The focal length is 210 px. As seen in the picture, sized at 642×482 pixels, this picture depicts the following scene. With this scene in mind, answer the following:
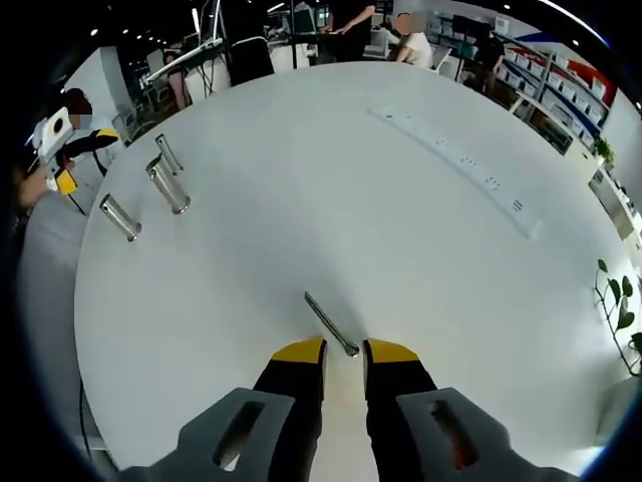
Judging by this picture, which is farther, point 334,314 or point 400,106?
point 400,106

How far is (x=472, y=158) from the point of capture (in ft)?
0.763

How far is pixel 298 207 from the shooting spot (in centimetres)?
18.2

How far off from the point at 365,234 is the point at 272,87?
46.4 cm

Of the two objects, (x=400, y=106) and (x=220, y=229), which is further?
(x=400, y=106)

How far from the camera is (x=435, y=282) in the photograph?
145mm

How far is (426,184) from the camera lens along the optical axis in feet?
0.652

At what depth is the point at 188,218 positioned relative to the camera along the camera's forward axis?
0.179 meters

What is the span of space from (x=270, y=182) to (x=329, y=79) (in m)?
0.406

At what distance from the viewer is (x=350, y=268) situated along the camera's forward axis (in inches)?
5.96

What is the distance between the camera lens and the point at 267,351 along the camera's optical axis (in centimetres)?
12.1

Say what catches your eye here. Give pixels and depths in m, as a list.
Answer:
- loose cotter pin (330, 322): 0.131 m

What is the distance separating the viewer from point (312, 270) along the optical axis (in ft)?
0.495

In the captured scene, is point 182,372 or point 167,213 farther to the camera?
point 167,213

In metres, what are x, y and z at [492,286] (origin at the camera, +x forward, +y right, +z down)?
(0.140, 0.132, 0.034)

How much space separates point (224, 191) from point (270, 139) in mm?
102

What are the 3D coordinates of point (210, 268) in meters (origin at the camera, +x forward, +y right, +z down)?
(0.151, -0.101, 0.019)

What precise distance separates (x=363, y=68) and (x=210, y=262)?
0.705 metres
